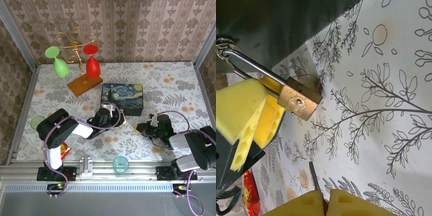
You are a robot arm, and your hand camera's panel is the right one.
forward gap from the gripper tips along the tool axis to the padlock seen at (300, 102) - 0.06 metres
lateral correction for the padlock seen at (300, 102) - Left
